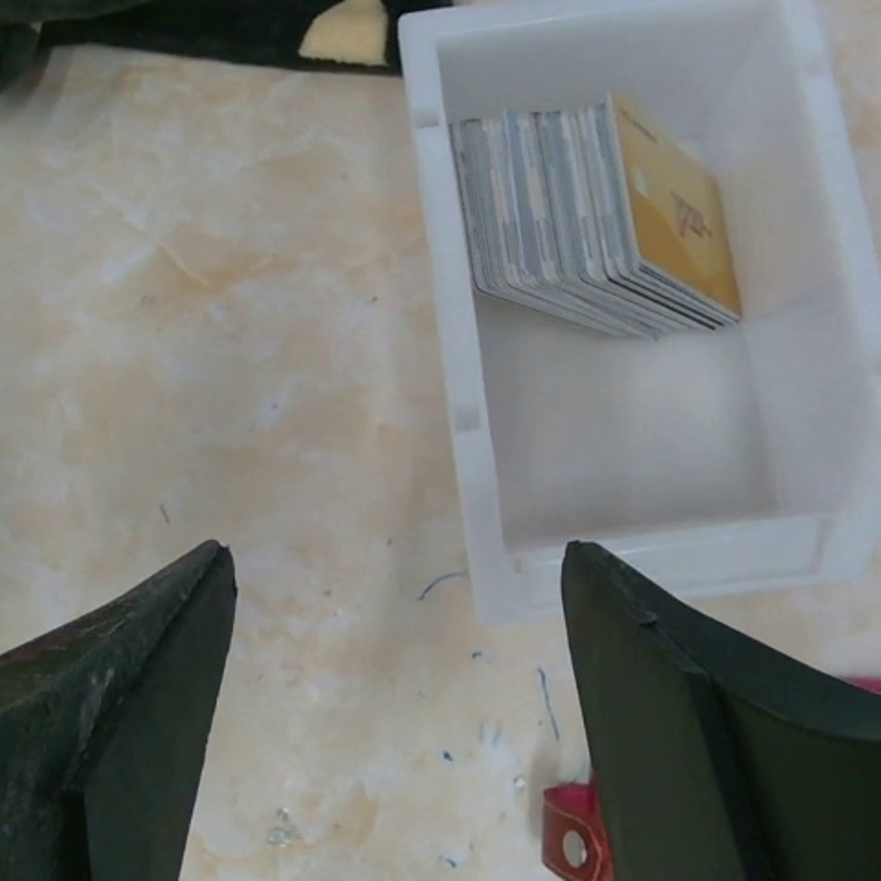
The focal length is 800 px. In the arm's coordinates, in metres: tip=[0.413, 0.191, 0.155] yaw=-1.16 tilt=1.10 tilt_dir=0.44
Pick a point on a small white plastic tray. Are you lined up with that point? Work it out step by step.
Small white plastic tray: at (694, 448)
Spot straight below the gripper: (430, 592)
Gap right in the image ≈ 0.096 m
Gap up in the image ≈ 0.050 m
Image right, in the arm's axes = (cos(yaw), sin(yaw)) = (cos(-1.16), sin(-1.16)) = (0.399, -0.917)
Image up, in the arm's axes = (-sin(yaw), cos(yaw)) = (0.917, 0.399)
Move = gap right × image right + gap up × image up = 0.096 × (0.399, -0.917) + 0.050 × (0.917, 0.399) = (0.084, -0.068) m
Target = tip + move = (0.413, 0.191) + (0.084, -0.068) = (0.497, 0.123) m
Length of the move = √(0.084² + (-0.068)²) = 0.108 m
Lined up (within 0.02 m)? 0.108 ≥ 0.02, so no
